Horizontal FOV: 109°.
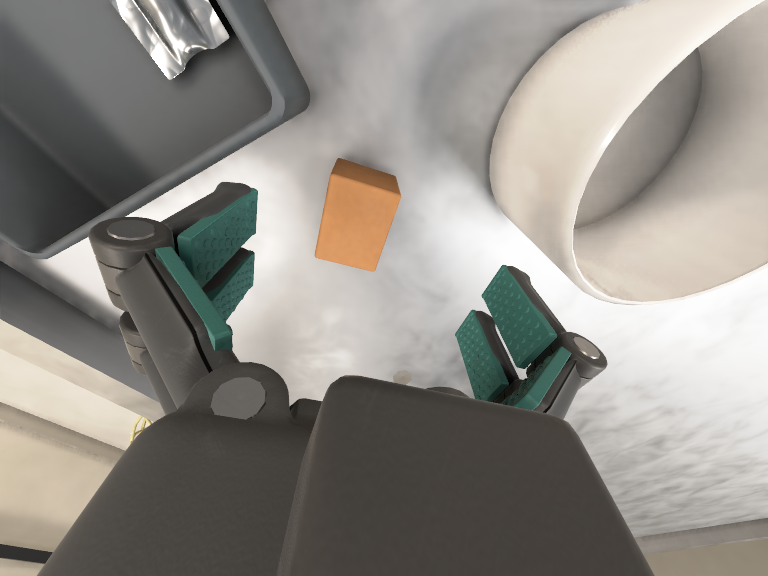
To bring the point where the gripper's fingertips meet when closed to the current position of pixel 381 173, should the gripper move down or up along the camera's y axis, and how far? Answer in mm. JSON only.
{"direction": "up", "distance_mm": 75}

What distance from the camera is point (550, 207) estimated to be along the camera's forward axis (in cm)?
13.3

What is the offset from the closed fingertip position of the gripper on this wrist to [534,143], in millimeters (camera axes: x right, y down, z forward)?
(84, -69, 8)

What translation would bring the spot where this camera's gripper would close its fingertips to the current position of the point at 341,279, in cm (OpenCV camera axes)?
(-3.5, -0.1, 12.5)

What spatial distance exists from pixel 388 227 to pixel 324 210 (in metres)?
0.042

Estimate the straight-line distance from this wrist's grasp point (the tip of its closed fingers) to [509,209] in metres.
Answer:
0.116

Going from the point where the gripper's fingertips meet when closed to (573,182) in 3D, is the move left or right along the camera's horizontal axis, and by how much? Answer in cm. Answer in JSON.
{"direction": "right", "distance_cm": 8.5}

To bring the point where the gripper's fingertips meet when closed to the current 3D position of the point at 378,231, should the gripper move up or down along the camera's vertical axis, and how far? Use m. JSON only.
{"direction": "up", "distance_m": 0.031}

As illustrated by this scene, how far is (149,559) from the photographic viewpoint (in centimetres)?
2.9

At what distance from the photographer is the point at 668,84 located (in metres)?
0.175

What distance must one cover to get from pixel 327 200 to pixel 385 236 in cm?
4.4

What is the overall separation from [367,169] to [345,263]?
0.223ft

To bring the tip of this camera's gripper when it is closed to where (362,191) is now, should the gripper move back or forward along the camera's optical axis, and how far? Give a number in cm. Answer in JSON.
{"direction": "forward", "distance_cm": 3.2}

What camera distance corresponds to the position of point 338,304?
0.914ft

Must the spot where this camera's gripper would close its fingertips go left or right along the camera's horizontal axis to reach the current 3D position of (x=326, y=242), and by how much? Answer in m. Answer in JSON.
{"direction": "left", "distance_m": 0.034}

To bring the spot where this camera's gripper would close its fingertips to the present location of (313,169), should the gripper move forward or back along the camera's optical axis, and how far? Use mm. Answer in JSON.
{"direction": "forward", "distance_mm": 65}

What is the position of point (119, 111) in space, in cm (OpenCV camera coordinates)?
(-16.5, -11.0, 17.2)

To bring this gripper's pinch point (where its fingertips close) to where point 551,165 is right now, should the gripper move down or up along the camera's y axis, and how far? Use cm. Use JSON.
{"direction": "up", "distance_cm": 5.1}

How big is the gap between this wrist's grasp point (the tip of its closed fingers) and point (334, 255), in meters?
0.067

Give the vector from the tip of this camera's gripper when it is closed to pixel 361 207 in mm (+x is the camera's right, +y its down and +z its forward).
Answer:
(-9, -44, 38)
